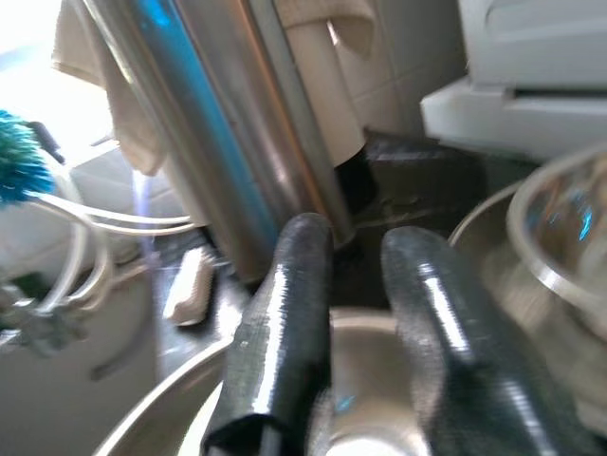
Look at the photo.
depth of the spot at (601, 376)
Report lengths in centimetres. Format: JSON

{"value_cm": 16.3}

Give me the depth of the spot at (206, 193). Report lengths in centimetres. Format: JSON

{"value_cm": 29.0}

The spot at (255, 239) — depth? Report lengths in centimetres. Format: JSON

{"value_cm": 30.2}

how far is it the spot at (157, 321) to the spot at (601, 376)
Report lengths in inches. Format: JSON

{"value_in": 12.3}

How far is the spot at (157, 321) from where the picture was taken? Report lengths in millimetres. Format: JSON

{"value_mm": 336}

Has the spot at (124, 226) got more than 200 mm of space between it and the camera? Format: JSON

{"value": true}

